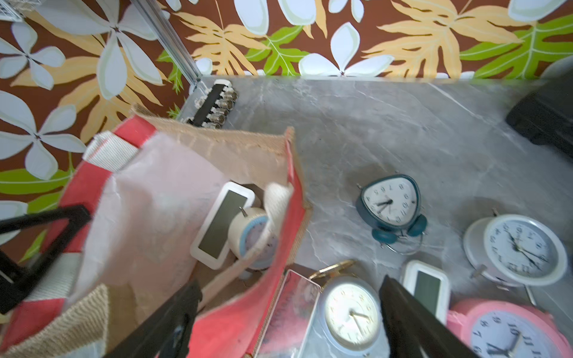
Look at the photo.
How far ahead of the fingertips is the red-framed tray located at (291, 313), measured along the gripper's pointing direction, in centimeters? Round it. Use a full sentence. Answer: Counting only the direction the gripper points, the red-framed tray located at (291, 313) is ahead of the jaw tips by 13 centimeters.
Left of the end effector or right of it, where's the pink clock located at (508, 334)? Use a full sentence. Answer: To grasp the pink clock located at (508, 334), the jaws have to slide right.
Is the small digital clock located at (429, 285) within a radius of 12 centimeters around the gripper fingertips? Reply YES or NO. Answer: NO
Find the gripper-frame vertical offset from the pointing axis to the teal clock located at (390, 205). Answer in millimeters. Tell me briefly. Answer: Go 87 millimeters down.
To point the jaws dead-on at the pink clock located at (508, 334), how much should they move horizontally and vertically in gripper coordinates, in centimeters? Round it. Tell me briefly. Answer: It's 27 centimeters to the right and 18 centimeters down.
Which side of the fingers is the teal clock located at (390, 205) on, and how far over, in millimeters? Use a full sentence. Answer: The sideways correction needed to align the end effector with the teal clock located at (390, 205) is 162 millimeters to the right.
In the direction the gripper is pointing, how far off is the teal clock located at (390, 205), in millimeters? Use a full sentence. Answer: Counting only the direction the gripper points, the teal clock located at (390, 205) is ahead of the jaw tips by 203 millimeters.
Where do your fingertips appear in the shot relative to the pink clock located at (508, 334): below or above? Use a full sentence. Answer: The fingertips appear above the pink clock located at (508, 334) in the shot.
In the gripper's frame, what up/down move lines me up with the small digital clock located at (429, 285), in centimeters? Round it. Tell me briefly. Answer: It's 16 centimeters down in the gripper's frame.
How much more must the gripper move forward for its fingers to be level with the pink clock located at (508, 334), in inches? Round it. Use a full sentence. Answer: Along the tool axis, the pink clock located at (508, 334) sits beyond the tool tip by 3 inches.
